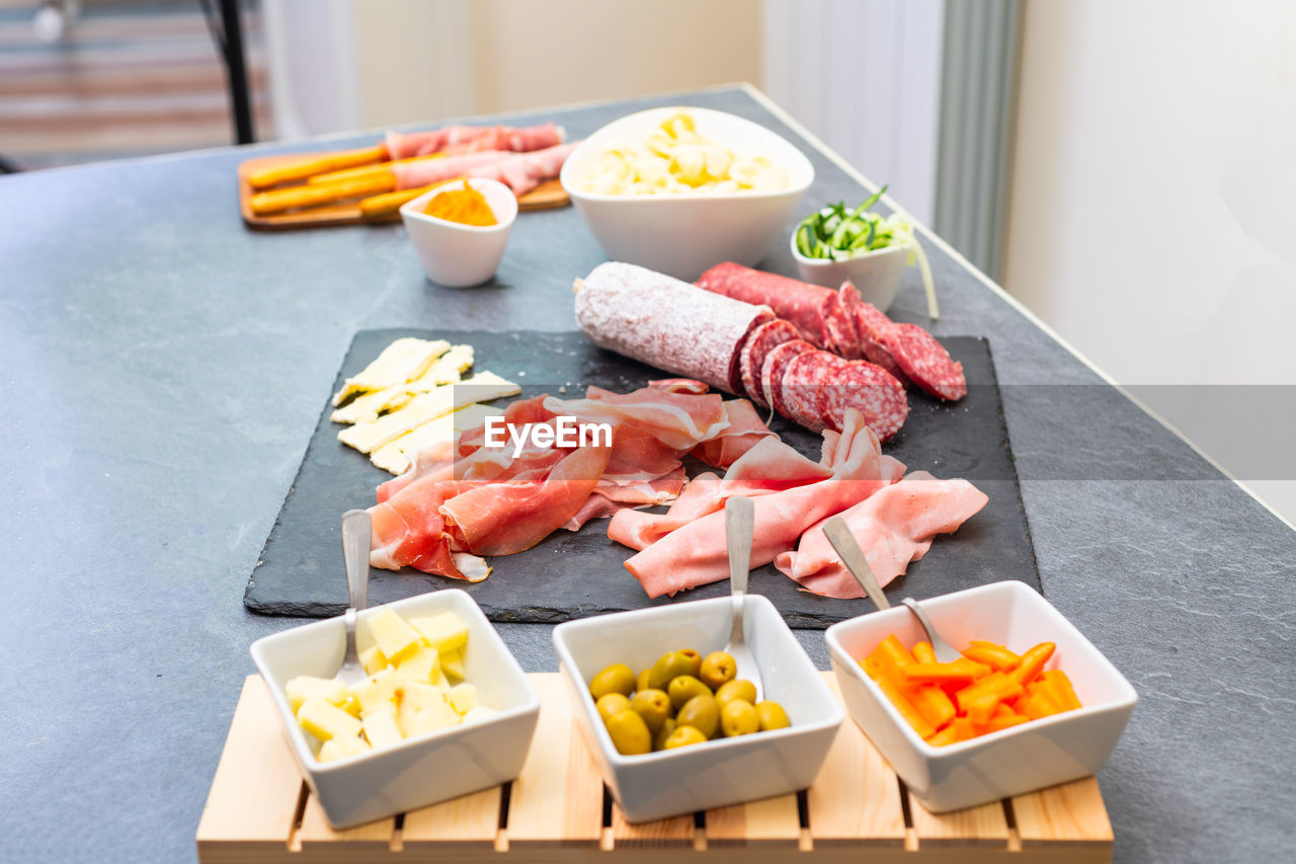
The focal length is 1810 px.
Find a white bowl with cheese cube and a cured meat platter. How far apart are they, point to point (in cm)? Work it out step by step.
White bowl with cheese cube: at (402, 706), depth: about 71.7 cm
Cured meat platter: at (588, 550), depth: about 89.8 cm
Offset across the image: about 8.4 cm
Depth offset = 89.8 - 71.7 = 18.1 cm
Distance = sqrt(offset across the image^2 + depth offset^2) = sqrt(8.4^2 + 18.1^2) = 20.0 cm
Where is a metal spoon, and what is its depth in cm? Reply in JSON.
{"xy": [737, 583], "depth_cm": 76.8}
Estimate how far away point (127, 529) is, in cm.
92.4
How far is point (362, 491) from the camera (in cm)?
95.0
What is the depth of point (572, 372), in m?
1.08
